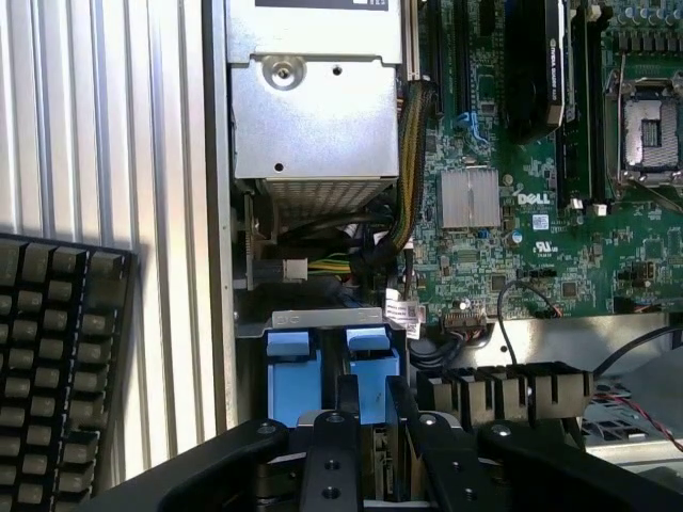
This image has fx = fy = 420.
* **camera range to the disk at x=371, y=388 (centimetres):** 17.1
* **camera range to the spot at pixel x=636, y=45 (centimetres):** 32.5
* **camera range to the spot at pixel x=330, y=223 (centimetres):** 22.6
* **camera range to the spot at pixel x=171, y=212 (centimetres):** 32.0
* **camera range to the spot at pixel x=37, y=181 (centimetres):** 30.9
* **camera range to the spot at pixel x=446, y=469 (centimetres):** 8.3
